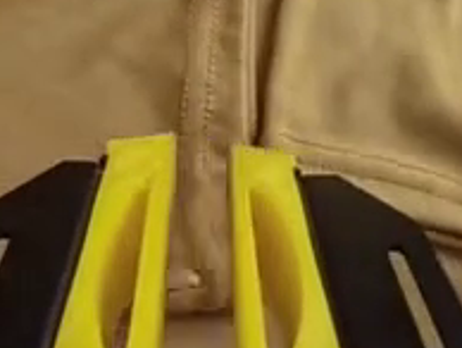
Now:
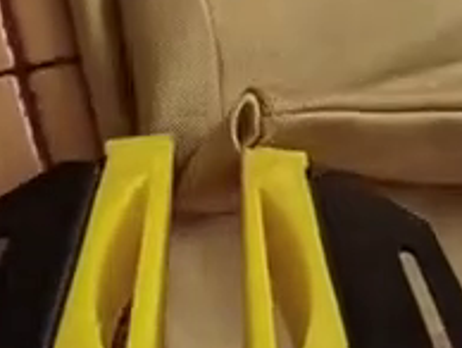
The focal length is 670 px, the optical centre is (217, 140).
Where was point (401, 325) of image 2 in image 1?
on the gripper
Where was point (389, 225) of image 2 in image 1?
on the gripper
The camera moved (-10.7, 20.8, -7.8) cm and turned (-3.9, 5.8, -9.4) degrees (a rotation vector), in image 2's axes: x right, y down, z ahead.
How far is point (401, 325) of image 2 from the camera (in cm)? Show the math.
Same point in image 1: it moves with the camera, so can't triangulate
Depth by eye: about 8.4 cm
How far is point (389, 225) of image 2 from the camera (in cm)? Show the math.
Same point in image 1: it moves with the camera, so can't triangulate
Depth by eye: about 10.0 cm
